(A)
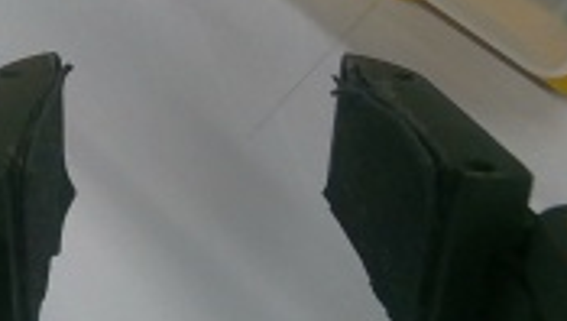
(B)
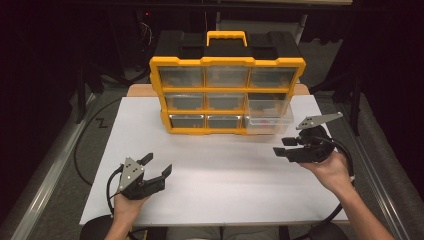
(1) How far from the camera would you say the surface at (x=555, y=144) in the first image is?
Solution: ~0.276 m
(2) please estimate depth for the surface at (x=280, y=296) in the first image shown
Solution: ~0.245 m
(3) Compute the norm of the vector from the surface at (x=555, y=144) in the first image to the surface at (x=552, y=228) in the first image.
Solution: ~0.211 m
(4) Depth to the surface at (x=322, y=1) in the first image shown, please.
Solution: ~0.286 m
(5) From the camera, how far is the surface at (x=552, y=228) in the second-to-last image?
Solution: ~0.077 m
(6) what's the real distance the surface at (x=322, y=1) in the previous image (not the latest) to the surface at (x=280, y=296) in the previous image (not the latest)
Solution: ~0.118 m
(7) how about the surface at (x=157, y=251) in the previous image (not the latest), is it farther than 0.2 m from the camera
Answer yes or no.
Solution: Yes
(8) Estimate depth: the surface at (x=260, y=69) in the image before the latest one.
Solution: ~0.272 m
